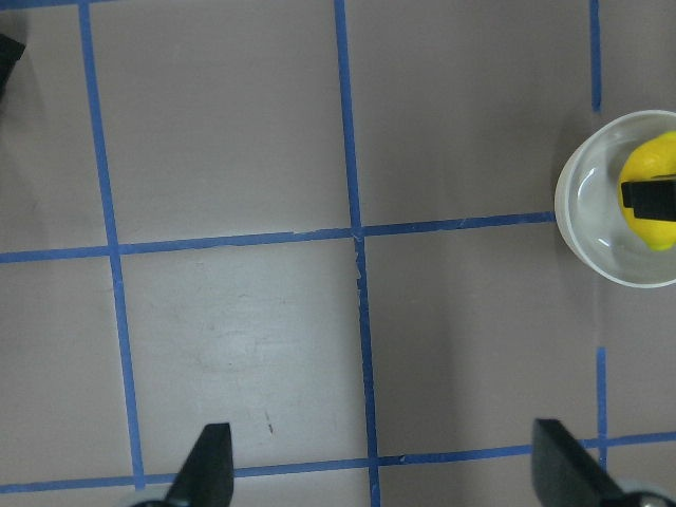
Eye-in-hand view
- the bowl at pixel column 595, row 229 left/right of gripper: Right
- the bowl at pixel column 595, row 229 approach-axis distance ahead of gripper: 33.6 centimetres
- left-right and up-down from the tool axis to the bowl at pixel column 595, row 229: 23.8 centimetres to the right, 4.6 centimetres up
